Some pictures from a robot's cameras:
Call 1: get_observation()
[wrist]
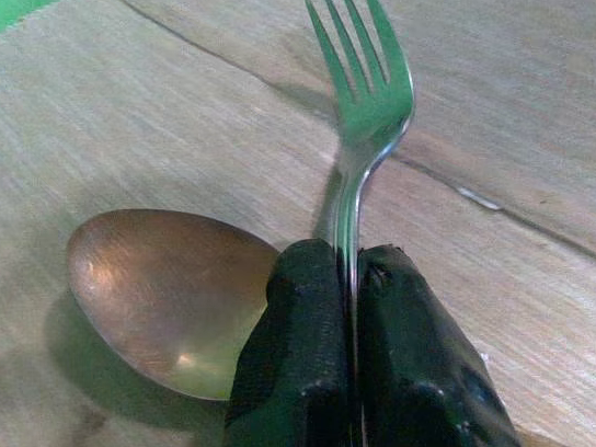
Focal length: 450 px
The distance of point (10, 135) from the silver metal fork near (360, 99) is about 13.7 cm.
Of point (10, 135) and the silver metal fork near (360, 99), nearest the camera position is the silver metal fork near (360, 99).
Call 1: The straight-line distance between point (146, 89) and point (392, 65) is 9.5 cm.
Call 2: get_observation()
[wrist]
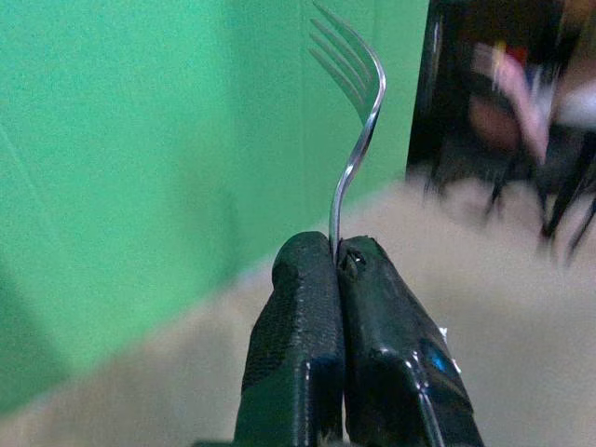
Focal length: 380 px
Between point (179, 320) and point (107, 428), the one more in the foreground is point (107, 428).
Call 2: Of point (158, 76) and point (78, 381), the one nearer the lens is point (158, 76).
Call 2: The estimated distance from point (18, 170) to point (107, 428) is 16.5 cm.
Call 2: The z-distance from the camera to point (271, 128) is 28.2 cm.
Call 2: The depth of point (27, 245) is 19.9 cm.
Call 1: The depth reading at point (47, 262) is 14.2 cm.
